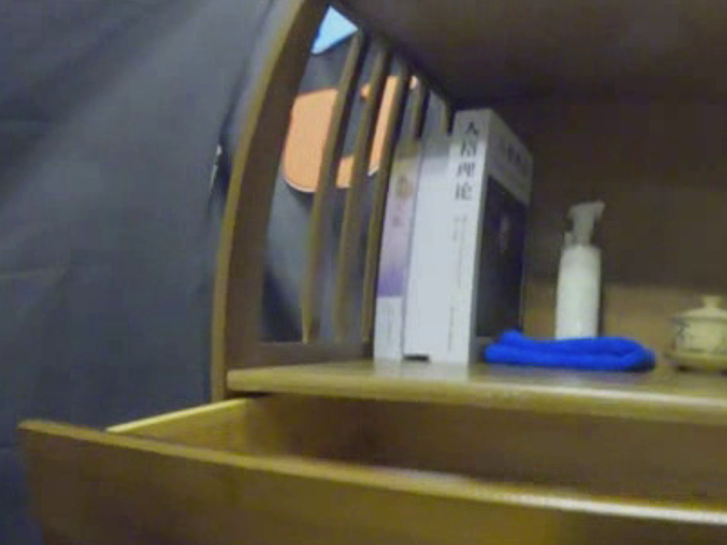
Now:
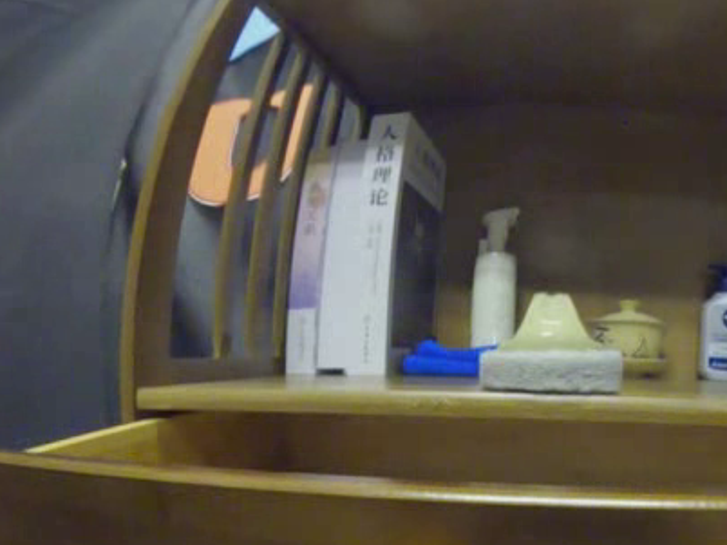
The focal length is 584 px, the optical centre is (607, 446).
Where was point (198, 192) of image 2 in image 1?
[291, 179]
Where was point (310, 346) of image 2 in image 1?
[397, 333]
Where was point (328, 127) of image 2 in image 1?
[413, 121]
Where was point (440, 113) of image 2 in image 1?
[525, 108]
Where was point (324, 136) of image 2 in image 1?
[410, 130]
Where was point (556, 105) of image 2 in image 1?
[642, 101]
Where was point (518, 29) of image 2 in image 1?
[597, 27]
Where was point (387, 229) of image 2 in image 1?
[472, 222]
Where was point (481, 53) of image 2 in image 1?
[564, 50]
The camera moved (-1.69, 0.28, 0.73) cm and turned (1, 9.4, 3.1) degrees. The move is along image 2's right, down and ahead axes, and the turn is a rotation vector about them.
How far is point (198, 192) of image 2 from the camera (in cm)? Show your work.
In image 1: (291, 179)
Lens distortion: too large to triangulate
Estimated depth ≈ 81.5 cm
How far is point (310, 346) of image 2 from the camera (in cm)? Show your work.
In image 1: (397, 333)
Lens distortion: too large to triangulate
Estimated depth ≈ 44.4 cm
